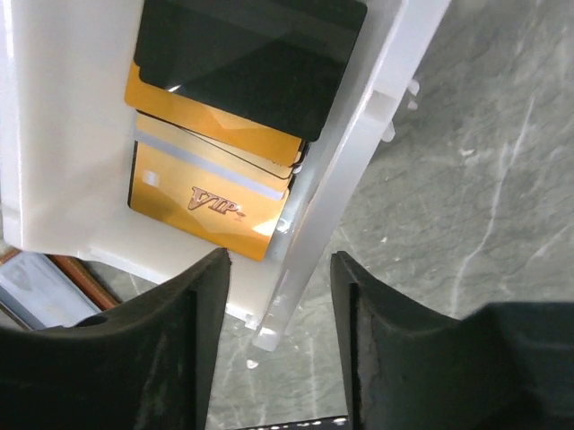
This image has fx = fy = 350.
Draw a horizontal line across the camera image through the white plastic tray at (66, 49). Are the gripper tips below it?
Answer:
Yes.
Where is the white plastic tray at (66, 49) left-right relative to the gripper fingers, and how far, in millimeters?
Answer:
About 78 millimeters to the left.
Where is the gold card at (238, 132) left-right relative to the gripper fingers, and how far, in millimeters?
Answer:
About 23 millimeters to the left.
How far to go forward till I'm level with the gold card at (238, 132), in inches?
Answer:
2.0 inches from the fingertips.
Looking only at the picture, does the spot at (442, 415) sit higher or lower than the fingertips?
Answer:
The spot at (442, 415) is lower in the picture.
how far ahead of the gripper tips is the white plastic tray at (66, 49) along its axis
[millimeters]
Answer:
Around 41 millimeters forward.
